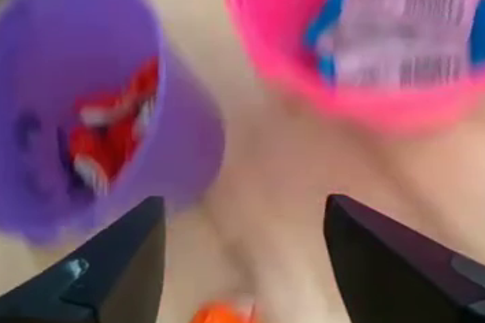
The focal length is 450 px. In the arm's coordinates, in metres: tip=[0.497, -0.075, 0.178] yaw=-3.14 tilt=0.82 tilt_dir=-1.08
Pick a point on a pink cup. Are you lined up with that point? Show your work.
Pink cup: at (424, 10)
Where the gripper would land if lowered straight down: (367, 267)
Error right in the picture ≈ 0.050 m
Error up in the picture ≈ 0.138 m
Picture right, in the arm's axes = (cos(yaw), sin(yaw)) = (cos(-3.14), sin(-3.14)) = (-1.000, -0.002)
Picture up, in the arm's axes = (-sin(yaw), cos(yaw)) = (0.002, -1.000)
Move = error right * picture right + error up * picture up = 0.050 * (-1.000, -0.002) + 0.138 * (0.002, -1.000) = (-0.050, -0.138) m
Target = tip + move = (0.497, -0.075) + (-0.050, -0.138) = (0.447, -0.213) m
Length of the move = sqrt((-0.050)^2 + (-0.138)^2) = 0.147 m
Lined up (within 0.02 m)? 0.147 >= 0.02, so no
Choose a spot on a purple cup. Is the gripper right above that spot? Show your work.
Purple cup: at (191, 136)
Where the gripper would land if lowered straight down: (367, 267)
Error right in the picture ≈ -0.075 m
Error up in the picture ≈ 0.066 m
Picture right, in the arm's axes = (cos(yaw), sin(yaw)) = (cos(-3.14), sin(-3.14)) = (-1.000, -0.002)
Picture up, in the arm's axes = (-sin(yaw), cos(yaw)) = (0.002, -1.000)
Move = error right * picture right + error up * picture up = -0.075 * (-1.000, -0.002) + 0.066 * (0.002, -1.000) = (0.075, -0.066) m
Target = tip + move = (0.497, -0.075) + (0.075, -0.066) = (0.572, -0.141) m
Length of the move = sqrt(0.075^2 + (-0.066)^2) = 0.100 m
Lined up (within 0.02 m)? 0.100 >= 0.02, so no
